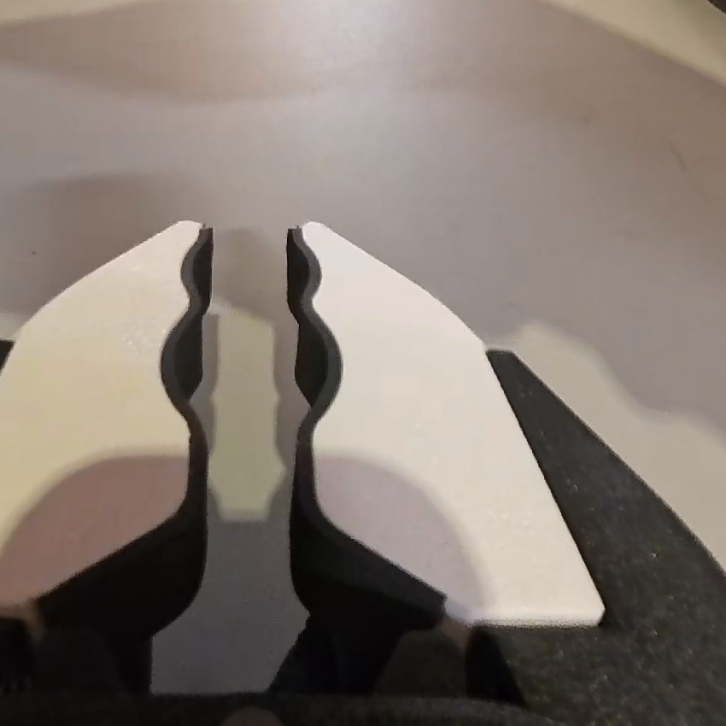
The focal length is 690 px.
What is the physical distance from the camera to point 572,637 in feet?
0.23

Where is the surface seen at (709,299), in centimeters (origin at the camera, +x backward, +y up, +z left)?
(-20.1, 1.9, -8.8)

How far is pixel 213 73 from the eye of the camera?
23.3cm

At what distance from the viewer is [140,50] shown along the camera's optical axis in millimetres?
238

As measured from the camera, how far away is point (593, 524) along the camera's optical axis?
80 millimetres

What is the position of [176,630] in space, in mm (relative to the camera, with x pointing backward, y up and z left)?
(-158, -59, 44)

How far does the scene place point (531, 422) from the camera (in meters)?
0.09

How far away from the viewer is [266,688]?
15.5cm

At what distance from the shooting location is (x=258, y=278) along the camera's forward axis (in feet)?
0.65

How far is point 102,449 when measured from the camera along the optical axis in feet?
0.25

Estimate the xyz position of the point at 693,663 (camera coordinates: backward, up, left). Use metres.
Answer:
(-0.070, -0.025, -0.027)

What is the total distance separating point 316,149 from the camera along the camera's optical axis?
220 mm
